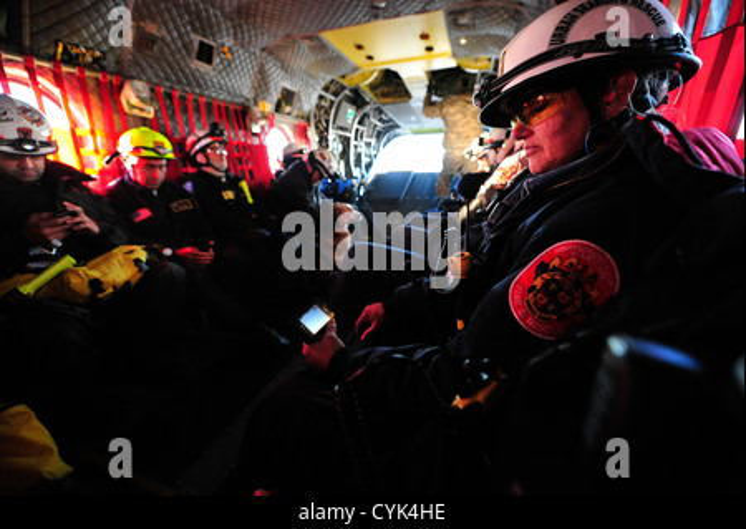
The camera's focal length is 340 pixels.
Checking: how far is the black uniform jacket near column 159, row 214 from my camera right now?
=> 125.3 centimetres
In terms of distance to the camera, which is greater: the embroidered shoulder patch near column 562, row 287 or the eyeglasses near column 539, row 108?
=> The eyeglasses
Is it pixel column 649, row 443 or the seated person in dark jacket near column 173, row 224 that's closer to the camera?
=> Pixel column 649, row 443
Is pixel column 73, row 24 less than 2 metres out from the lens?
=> Yes
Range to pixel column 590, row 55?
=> 47.5 centimetres
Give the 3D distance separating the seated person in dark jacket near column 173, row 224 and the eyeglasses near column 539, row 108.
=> 129.1 centimetres
